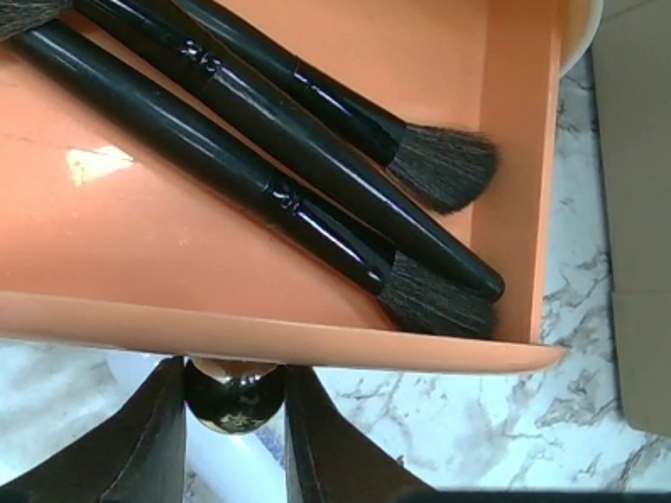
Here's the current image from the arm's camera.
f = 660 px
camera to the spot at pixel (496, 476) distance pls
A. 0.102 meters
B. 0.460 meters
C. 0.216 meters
B
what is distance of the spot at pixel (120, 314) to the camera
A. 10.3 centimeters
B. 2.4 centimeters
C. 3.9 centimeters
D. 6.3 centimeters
A
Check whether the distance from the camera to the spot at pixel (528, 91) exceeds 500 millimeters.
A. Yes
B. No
B
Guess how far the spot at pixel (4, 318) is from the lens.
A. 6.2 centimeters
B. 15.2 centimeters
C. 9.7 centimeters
C
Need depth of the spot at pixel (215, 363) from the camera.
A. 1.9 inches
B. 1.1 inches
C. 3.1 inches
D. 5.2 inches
D
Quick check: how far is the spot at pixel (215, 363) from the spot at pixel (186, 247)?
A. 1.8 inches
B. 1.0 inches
A
